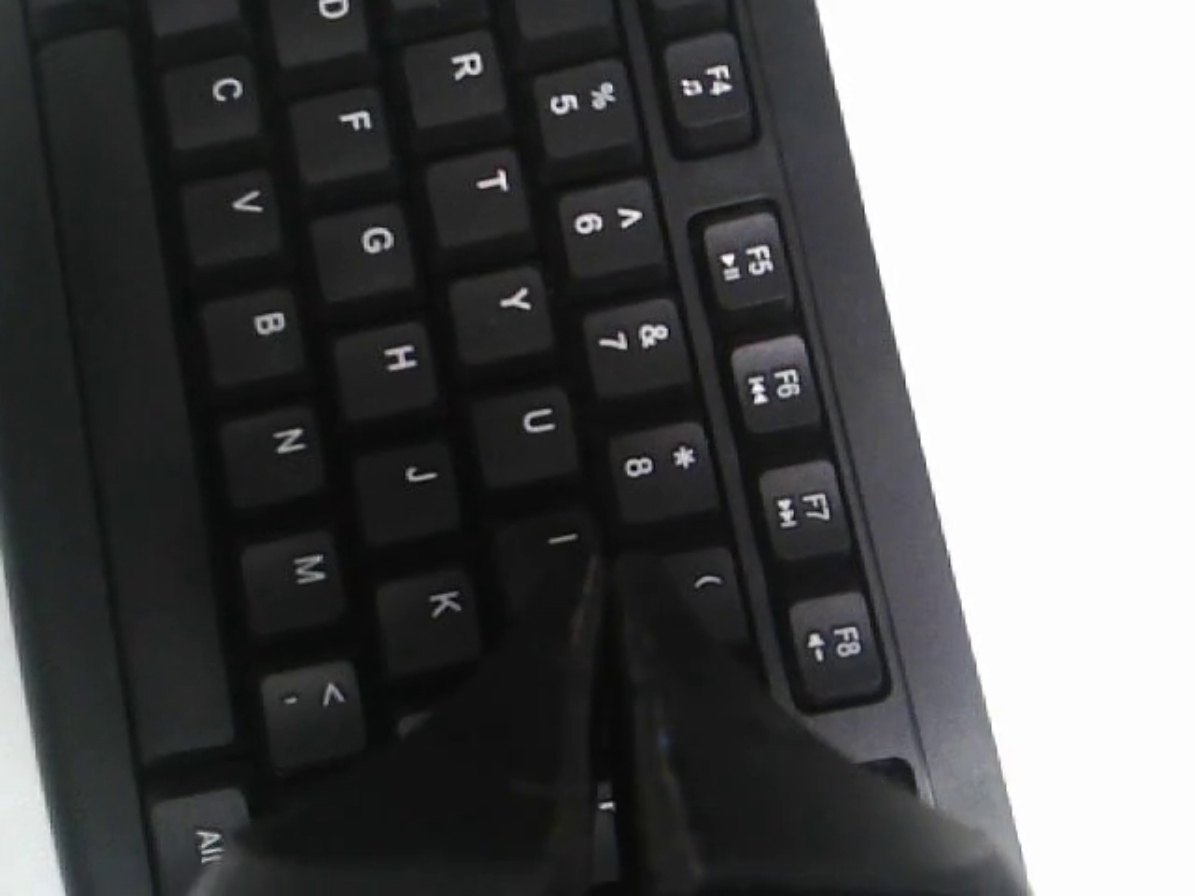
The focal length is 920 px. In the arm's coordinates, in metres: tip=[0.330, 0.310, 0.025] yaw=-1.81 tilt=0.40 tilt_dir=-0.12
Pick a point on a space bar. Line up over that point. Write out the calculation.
Space bar: at (142, 452)
Going straight down, the gripper lands at: (609, 646)
Gap right in the image ≈ -0.071 m
Gap up in the image ≈ 0.026 m
Image right, in the arm's axes = (cos(yaw), sin(yaw)) = (cos(-1.81), sin(-1.81)) = (-0.237, -0.972)
Image up, in the arm's axes = (-sin(yaw), cos(yaw)) = (0.972, -0.237)
Move = gap right × image right + gap up × image up = -0.071 × (-0.237, -0.972) + 0.026 × (0.972, -0.237) = (0.042, 0.063) m
New position = tip + move = (0.330, 0.310) + (0.042, 0.063) = (0.372, 0.373) m
Distance to move = √(0.042² + 0.063²) = 0.076 m
Lined up already (within 0.02 m)? 0.076 ≥ 0.02, so no
